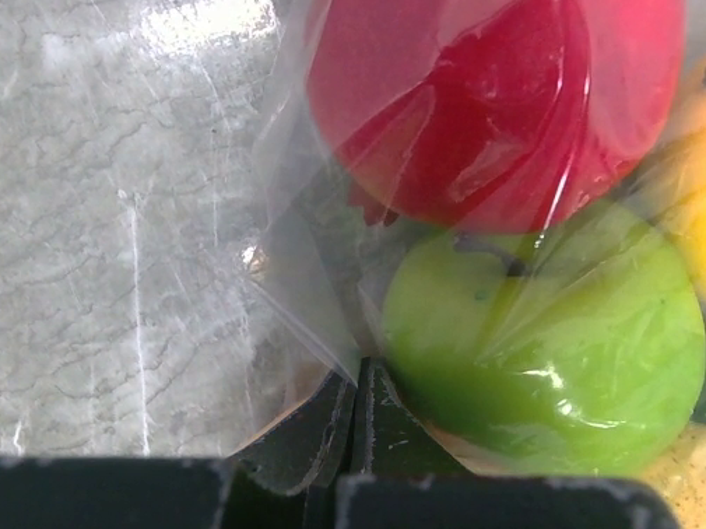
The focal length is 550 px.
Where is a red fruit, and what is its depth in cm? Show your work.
Location: (485, 95)
Edge pixels: (309, 97), (671, 97)
Apparent size = 671 - 309 = 362 px
True size ≈ 9.3 cm
Depth = focal length · true size / apparent size = 550 · 9.3 / 362 = 14.1 cm
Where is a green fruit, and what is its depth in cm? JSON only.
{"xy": [562, 365], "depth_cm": 11.1}
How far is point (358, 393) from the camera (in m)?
0.12
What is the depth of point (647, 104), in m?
0.14
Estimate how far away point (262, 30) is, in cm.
14.5
